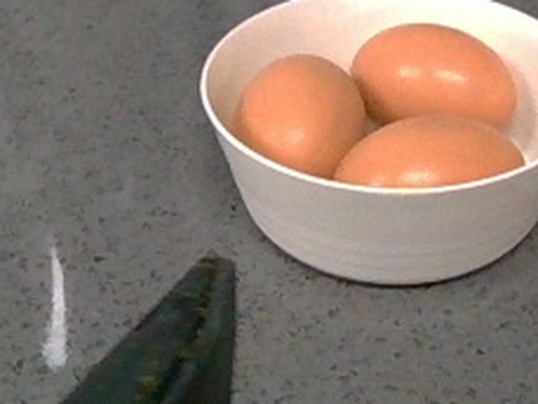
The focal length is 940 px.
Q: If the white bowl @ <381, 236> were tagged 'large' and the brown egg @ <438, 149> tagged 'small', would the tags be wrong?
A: No.
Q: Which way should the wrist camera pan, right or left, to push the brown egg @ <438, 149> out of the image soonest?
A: Left.
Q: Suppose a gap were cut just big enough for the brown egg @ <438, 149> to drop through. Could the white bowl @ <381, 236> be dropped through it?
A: No.
